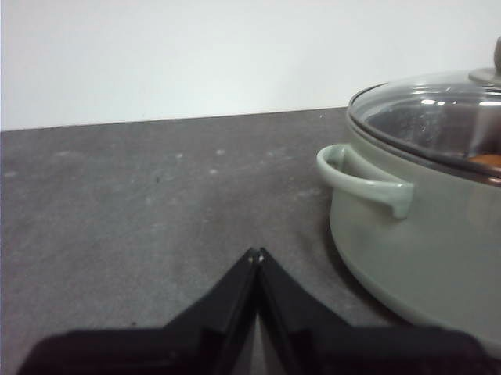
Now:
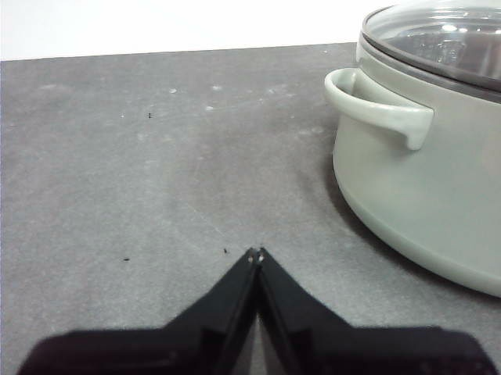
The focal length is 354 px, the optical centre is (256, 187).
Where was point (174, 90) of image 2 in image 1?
[180, 155]
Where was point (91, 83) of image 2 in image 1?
[103, 150]
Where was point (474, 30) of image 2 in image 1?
[451, 102]
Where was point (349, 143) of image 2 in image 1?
[343, 208]
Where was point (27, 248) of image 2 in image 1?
[39, 313]
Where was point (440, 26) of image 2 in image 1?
[420, 100]
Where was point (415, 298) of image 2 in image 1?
hidden
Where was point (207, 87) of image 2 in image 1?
[211, 151]
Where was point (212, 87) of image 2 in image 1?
[216, 152]
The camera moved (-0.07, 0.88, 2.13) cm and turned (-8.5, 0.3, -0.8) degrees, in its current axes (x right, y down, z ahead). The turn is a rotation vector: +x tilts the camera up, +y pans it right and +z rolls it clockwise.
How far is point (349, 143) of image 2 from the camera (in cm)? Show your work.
Match in image 1: (343, 208)
Lens distortion: small
Without the rotation = (343, 208) rotated by (8.5, -0.3, 0.8) degrees = (341, 157)
Parallax in y = 157 - 143 = 14 px
Pixels from centre = 157 - 187 = -30 px
Depth = (focal length × move down - pixels from centre × move ahead) / parallax = (354 × 0.88 - (-30) × 2.13) / 14 = (311.52 - (-63.9)) / 14 = 375.42 / 14 = 26.8 cm
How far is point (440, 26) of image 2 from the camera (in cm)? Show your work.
Match in image 1: (420, 100)
Lens distortion: small
Without the rotation = (420, 100) rotated by (8.5, -0.3, 0.8) degrees = (427, 45)
Parallax in y = 45 - 26 = 19 px
Pixels from centre = 45 - 187 = -142 px
Depth = (focal length × move down - pixels from centre × move ahead) / parallax = (354 × 0.88 - (-142) × 2.13) / 19 = (311.52 - (-302.46)) / 19 = 613.98 / 19 = 32.3 cm
